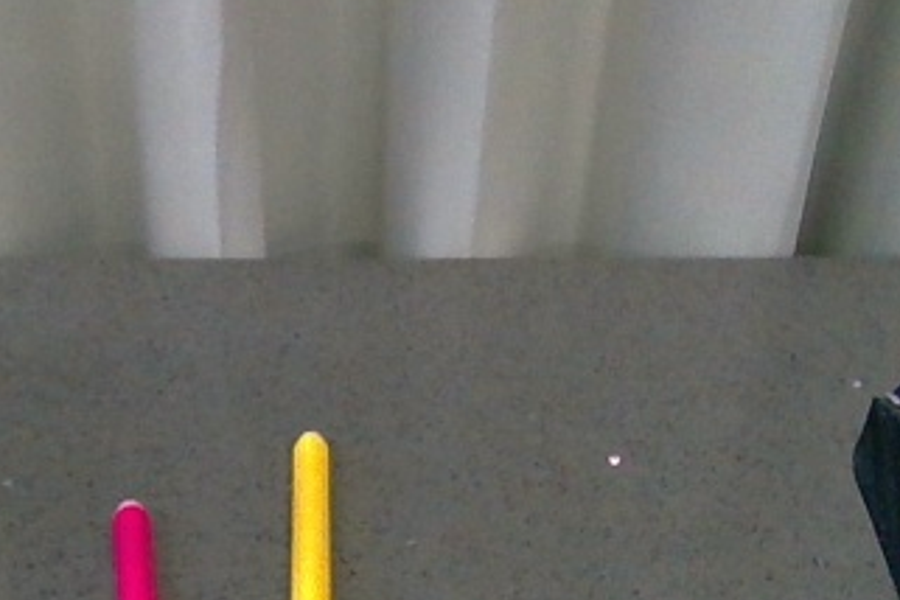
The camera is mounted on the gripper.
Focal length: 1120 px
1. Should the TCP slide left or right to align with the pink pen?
left
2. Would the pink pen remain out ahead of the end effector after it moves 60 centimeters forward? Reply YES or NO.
NO
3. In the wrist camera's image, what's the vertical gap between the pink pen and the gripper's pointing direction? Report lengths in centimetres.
down: 28.2
